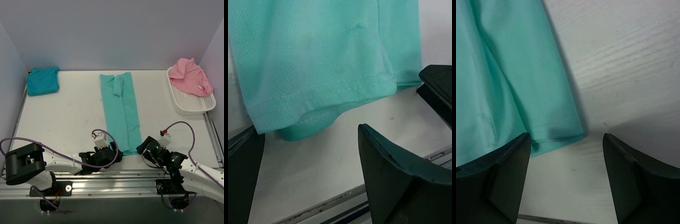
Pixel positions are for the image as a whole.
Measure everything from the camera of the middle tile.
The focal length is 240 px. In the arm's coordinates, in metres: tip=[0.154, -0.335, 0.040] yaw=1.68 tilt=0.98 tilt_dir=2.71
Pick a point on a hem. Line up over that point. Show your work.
Hem: pixel (320, 95)
Going straight down, the gripper lands at: (306, 125)
Offset right in the image ≈ 0.006 m
Offset up in the image ≈ 0.020 m
Image right, in the arm's axes = (cos(yaw), sin(yaw)) = (cos(1.68), sin(1.68)) = (-0.109, 0.994)
Image up, in the arm's axes = (-sin(yaw), cos(yaw)) = (-0.994, -0.109)
Move = offset right × image right + offset up × image up = 0.006 × (-0.109, 0.994) + 0.020 × (-0.994, -0.109) = (-0.021, 0.004) m
New position = tip + move = (0.154, -0.335) + (-0.021, 0.004) = (0.133, -0.331) m
Distance to move = √((-0.021)² + 0.004²) = 0.021 m
Lined up to begin with (within 0.02 m)? 0.021 ≥ 0.02, so no
